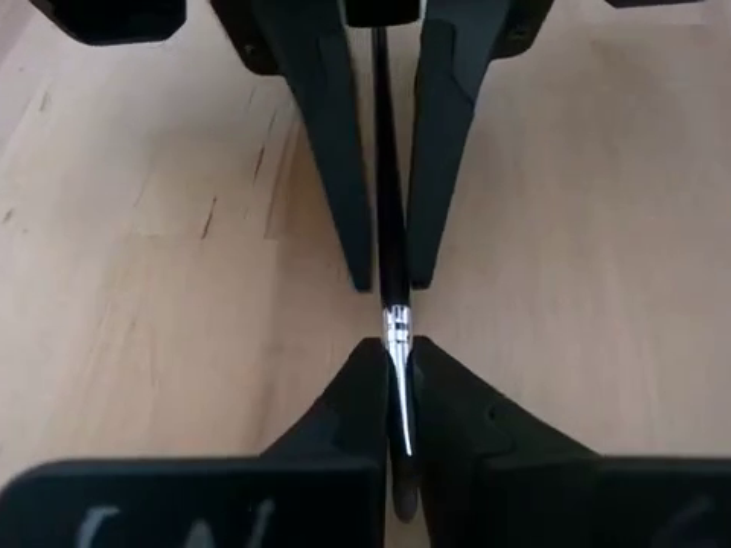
Q1. The spot at (456, 93) nearer to the lens than the spot at (255, 294)? (Y/N)
A1. Y

Q2. The spot at (128, 124) farther than the spot at (32, 369) by, in cm?
A2. ~3.8cm

Q3. What's the camera depth reading for the spot at (223, 317), in cm?
A3. ~11.9cm

Q4. Along the viewing direction, how far away is the spot at (114, 361), in cm?
A4. ~11.4cm

